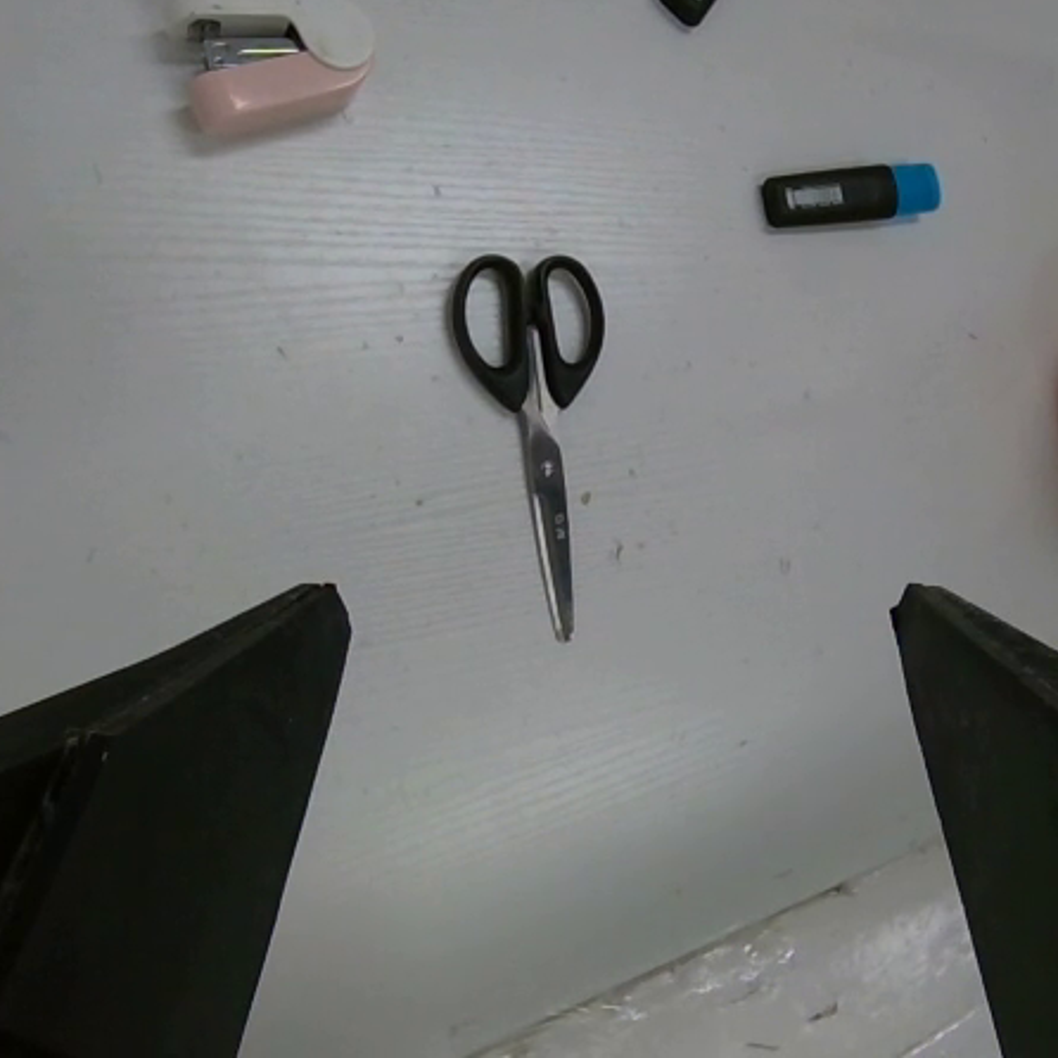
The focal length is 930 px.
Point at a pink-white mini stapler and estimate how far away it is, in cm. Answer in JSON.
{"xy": [288, 55], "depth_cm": 31.4}
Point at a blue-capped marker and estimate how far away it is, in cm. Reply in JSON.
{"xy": [878, 190], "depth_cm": 45.6}
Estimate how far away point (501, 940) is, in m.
0.364
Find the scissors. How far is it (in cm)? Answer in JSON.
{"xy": [511, 383], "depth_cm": 36.7}
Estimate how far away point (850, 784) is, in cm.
45.6
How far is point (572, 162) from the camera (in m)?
0.391
